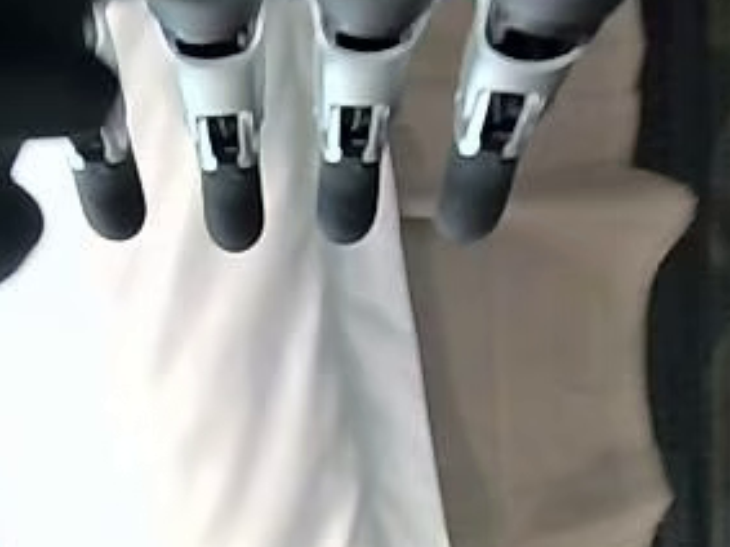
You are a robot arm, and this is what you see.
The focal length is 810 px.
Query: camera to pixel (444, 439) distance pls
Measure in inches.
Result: 17.8 in.
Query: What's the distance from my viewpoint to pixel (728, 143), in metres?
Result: 0.716 m.
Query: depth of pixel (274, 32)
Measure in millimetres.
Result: 373 mm.
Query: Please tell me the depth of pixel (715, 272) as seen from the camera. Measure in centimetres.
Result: 73.5 cm.
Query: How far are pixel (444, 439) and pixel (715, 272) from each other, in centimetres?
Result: 38.0 cm.
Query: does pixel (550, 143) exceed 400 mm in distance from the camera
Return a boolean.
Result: True
